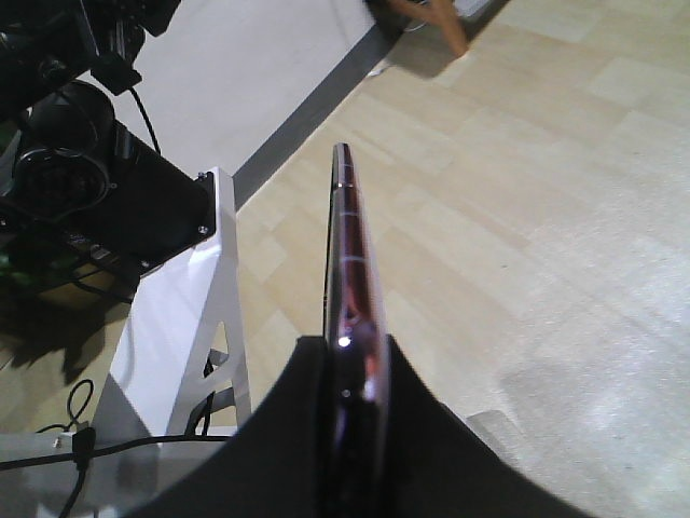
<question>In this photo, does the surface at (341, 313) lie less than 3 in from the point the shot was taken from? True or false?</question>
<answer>False.</answer>
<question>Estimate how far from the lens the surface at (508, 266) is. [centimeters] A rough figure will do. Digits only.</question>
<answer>120</answer>
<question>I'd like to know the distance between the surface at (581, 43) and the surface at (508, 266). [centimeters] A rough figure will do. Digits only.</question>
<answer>66</answer>
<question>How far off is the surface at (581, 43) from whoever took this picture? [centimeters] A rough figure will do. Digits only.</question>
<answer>140</answer>
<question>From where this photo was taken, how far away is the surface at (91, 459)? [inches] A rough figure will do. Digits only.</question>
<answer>18</answer>
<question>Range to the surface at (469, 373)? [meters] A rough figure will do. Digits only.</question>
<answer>1.12</answer>
